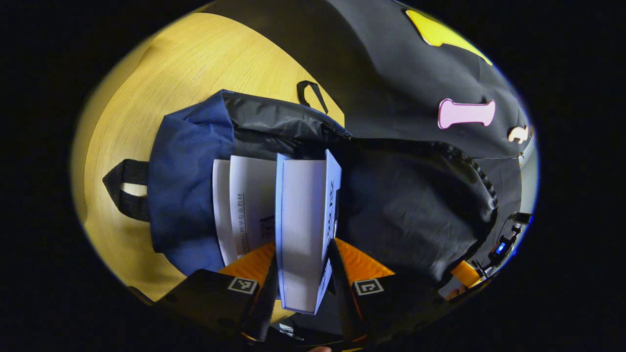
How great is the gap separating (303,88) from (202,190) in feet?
1.086

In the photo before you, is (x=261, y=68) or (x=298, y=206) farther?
(x=261, y=68)

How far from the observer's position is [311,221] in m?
0.094

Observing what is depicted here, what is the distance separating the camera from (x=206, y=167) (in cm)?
13.9

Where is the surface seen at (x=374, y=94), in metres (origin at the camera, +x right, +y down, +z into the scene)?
(0.187, -0.283, 0.382)

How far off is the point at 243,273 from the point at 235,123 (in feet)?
0.558

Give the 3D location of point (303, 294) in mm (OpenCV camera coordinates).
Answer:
(-7, 114, 97)

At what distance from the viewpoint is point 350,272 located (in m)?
0.080

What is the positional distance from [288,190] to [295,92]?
1.038 feet

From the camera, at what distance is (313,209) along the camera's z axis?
93mm

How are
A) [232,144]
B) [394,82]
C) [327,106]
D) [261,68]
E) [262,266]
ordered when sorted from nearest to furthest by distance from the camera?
[262,266]
[232,144]
[261,68]
[394,82]
[327,106]

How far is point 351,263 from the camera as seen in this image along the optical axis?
3.60 inches

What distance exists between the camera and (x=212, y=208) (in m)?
0.147

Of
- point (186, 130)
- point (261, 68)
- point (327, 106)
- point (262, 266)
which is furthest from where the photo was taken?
point (327, 106)

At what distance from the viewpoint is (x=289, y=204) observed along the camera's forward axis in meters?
0.097

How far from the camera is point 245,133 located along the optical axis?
0.181 meters

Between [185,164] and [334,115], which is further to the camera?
[334,115]

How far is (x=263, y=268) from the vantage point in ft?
0.265

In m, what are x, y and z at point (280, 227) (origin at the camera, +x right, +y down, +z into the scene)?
(-0.021, 0.038, 0.098)

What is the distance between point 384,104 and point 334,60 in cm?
23.6

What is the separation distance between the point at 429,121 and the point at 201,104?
2.062ft

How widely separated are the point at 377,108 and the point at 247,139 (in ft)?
1.506

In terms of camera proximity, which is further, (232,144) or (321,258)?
(232,144)
